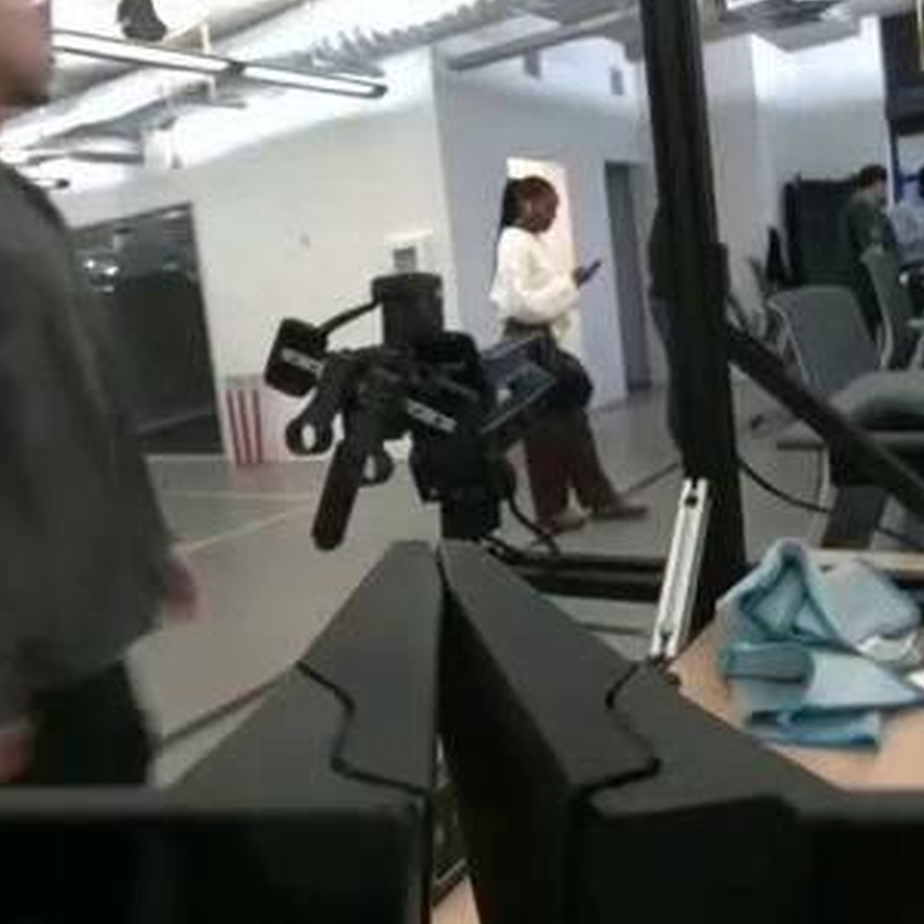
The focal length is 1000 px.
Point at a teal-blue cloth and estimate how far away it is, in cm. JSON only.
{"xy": [821, 652], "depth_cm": 66.4}
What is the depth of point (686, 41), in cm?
76.6
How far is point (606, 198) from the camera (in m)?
5.830
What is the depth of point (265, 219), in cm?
594.6
